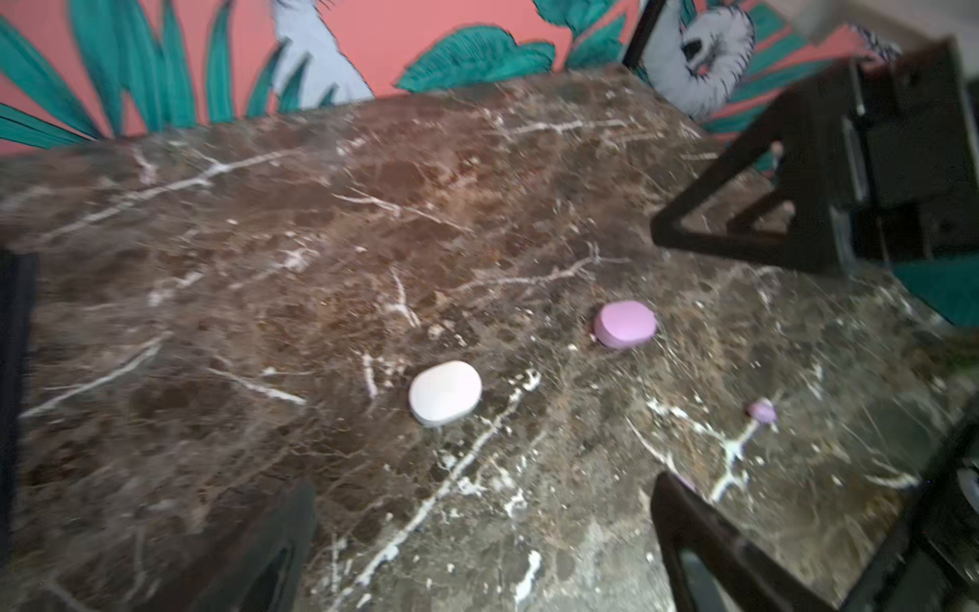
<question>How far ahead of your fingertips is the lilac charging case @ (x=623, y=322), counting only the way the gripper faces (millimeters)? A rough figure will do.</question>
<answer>231 mm</answer>
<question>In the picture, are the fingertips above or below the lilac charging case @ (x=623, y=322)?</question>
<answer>Below</answer>
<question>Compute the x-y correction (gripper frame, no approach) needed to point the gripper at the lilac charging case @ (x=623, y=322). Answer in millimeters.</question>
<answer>Right: 147 mm / down: 87 mm</answer>
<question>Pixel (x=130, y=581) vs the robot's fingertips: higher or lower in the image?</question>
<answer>Lower</answer>
